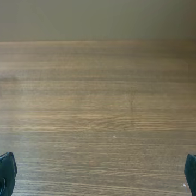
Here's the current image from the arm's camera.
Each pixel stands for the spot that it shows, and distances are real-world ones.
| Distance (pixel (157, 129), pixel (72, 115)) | 0.15 meters. |
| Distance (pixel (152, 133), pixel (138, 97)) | 0.09 meters. |
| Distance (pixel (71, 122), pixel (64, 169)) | 0.09 meters. |
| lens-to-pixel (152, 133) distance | 0.30 meters. |
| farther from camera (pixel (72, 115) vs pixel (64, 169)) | Pixel (72, 115). |
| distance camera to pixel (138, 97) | 0.37 meters. |
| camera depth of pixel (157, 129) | 0.30 meters. |
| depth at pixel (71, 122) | 0.32 meters. |
